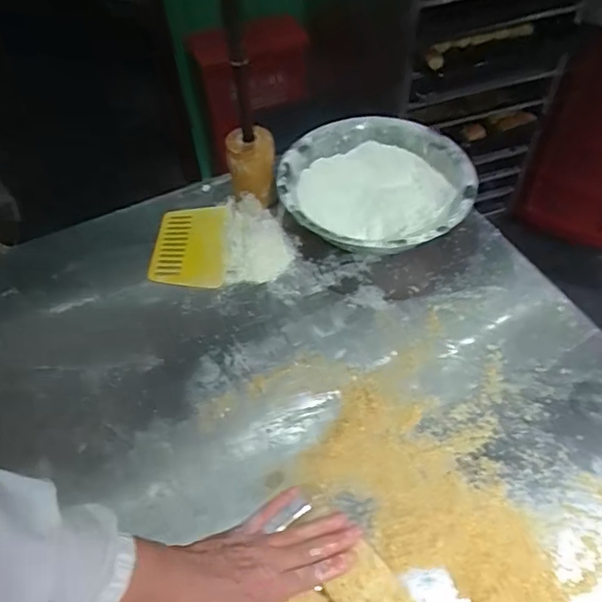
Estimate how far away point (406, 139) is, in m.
0.804
